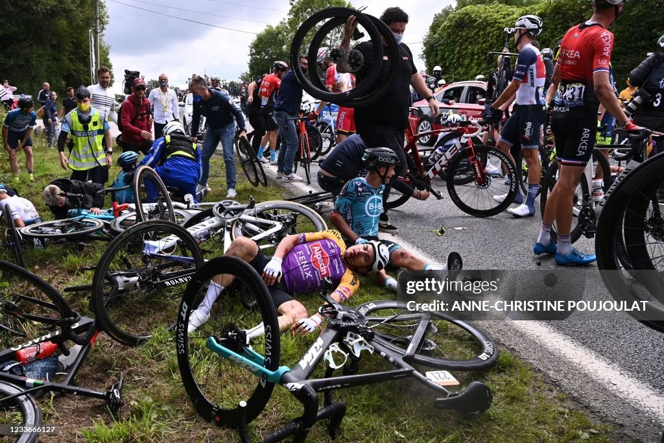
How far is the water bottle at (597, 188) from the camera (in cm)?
527.7
